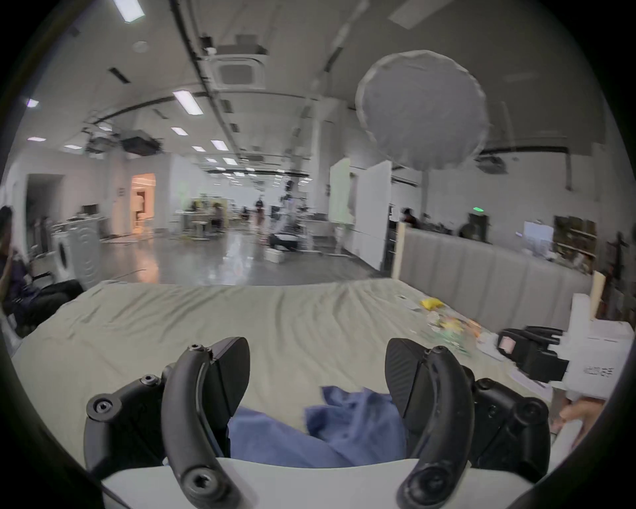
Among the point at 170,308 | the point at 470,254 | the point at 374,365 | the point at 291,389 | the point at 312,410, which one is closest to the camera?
the point at 312,410

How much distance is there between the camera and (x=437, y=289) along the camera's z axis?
3.123 ft

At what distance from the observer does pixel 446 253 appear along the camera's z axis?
89.8 cm

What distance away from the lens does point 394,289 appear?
1.07m

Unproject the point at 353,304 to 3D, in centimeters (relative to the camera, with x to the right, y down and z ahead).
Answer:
(16.6, 23.4, 86.3)

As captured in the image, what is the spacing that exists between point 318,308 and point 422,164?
1.13 metres

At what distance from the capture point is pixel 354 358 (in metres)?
0.50

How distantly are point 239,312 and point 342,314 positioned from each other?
422 millimetres

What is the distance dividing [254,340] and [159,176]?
24.280 ft

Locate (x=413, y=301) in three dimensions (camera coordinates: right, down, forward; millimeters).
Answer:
(505, 246, 902)

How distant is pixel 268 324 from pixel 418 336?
56.0cm

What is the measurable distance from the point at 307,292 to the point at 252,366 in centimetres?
55.8

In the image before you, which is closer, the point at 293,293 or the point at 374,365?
the point at 374,365

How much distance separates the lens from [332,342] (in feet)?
1.88

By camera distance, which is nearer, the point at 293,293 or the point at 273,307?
the point at 273,307

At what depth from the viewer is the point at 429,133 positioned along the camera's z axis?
87.3cm

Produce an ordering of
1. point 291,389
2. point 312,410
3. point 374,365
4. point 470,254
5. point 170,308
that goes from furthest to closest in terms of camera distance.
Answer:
point 470,254
point 170,308
point 374,365
point 291,389
point 312,410

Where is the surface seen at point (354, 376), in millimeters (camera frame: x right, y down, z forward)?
(96, 321, 427)

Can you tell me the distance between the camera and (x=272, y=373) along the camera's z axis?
1.359ft

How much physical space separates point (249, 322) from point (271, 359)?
0.706ft

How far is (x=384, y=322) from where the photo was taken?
2.331 feet

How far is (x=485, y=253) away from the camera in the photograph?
2.143 feet

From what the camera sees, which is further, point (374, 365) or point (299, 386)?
point (374, 365)
